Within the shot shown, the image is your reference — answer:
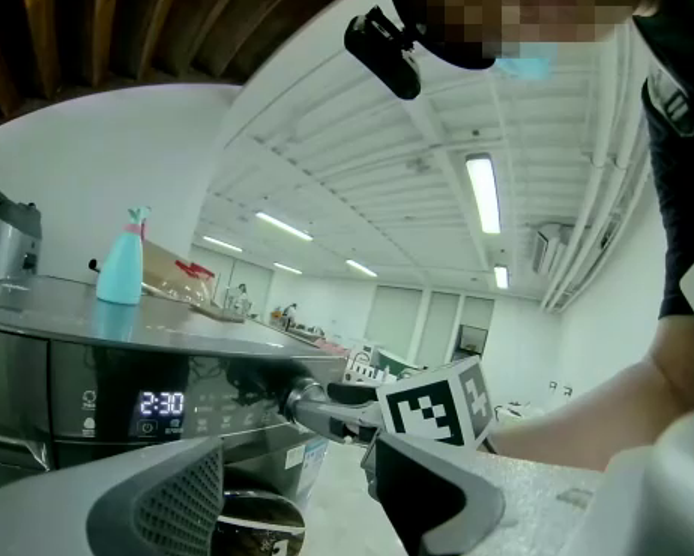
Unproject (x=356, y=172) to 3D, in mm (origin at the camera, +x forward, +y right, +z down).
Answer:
(2797, 146, -1325)

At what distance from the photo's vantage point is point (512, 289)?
179.88 inches

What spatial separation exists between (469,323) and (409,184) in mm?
3811

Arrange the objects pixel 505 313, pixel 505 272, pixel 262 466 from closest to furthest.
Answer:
pixel 262 466 < pixel 505 272 < pixel 505 313

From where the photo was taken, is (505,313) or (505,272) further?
(505,313)

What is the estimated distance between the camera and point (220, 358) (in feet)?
0.607

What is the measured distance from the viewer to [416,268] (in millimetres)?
5365

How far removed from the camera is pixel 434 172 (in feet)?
7.968

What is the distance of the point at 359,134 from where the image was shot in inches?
85.49

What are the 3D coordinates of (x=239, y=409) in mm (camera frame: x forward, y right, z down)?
(194, -112, 139)

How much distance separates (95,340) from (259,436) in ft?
0.667

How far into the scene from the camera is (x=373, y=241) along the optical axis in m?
4.792

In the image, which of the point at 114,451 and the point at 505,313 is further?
the point at 505,313

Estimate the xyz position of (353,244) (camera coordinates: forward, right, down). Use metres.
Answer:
(5.166, 0.158, -0.763)

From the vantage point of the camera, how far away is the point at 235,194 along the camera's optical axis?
3881 millimetres

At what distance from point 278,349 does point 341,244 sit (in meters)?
5.110

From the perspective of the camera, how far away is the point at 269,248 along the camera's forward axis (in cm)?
562.9

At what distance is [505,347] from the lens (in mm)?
4407

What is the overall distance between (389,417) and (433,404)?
0.120 ft

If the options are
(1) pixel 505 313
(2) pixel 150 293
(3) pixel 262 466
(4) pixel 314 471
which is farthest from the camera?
(1) pixel 505 313

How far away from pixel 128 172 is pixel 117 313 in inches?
61.06

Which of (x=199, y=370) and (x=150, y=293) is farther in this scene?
(x=150, y=293)

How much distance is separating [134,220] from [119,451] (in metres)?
0.391
